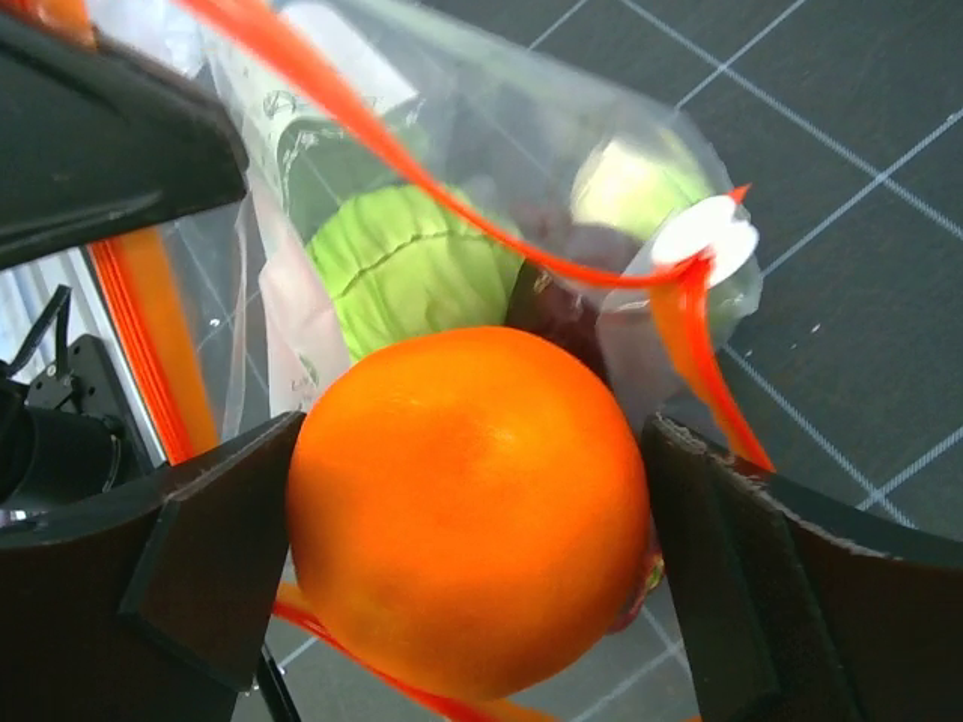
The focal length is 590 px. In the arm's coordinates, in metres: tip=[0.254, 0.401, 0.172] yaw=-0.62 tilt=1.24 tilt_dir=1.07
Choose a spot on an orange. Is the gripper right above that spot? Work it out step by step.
Orange: at (470, 504)
Where the gripper would land: (472, 431)
Offset right in the image: about 0.012 m
Offset up in the image: about -0.022 m
Image right, in the arm's axes = (cos(yaw), sin(yaw)) = (cos(-0.62), sin(-0.62)) = (0.814, -0.581)
Image up, in the arm's axes = (-sin(yaw), cos(yaw)) = (0.581, 0.814)
Move = offset right * image right + offset up * image up = 0.012 * (0.814, -0.581) + (-0.022) * (0.581, 0.814) = (-0.003, -0.025) m
New position = tip + move = (0.254, 0.401) + (-0.003, -0.025) = (0.251, 0.376) m
Distance to move = sqrt((-0.003)^2 + (-0.025)^2) = 0.025 m
Lined up (within 0.02 m)? 0.025 >= 0.02, so no
